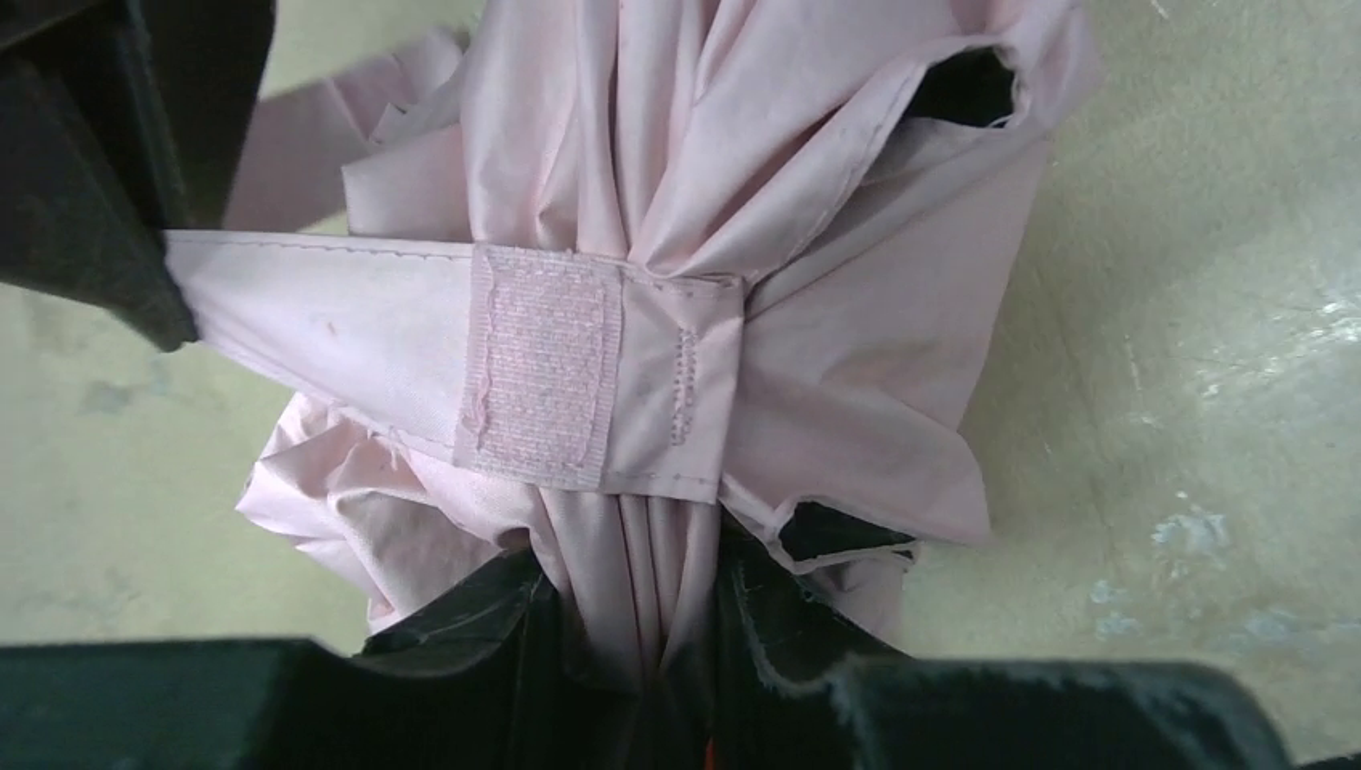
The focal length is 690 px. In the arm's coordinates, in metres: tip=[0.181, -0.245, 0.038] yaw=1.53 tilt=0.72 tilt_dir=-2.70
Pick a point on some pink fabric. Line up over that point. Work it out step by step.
Pink fabric: pixel (682, 344)
Where the gripper would land: (708, 458)
Offset right in the picture ≈ 0.024 m (as if seen from straight overhead; perspective puts the point's pixel left of the landing spot)
Offset up in the picture ≈ 0.041 m
Picture right, in the arm's axes = (cos(yaw), sin(yaw)) = (cos(1.53), sin(1.53)) = (0.041, 0.999)
Picture up, in the arm's axes = (-sin(yaw), cos(yaw)) = (-0.999, 0.041)
Move = offset right × picture right + offset up × picture up = 0.024 × (0.041, 0.999) + 0.041 × (-0.999, 0.041) = (-0.040, 0.026) m
Target = tip + move = (0.181, -0.245) + (-0.040, 0.026) = (0.141, -0.219) m
Distance to move = √((-0.040)² + 0.026²) = 0.048 m
Lined up already (within 0.02 m)? 0.048 ≥ 0.02, so no
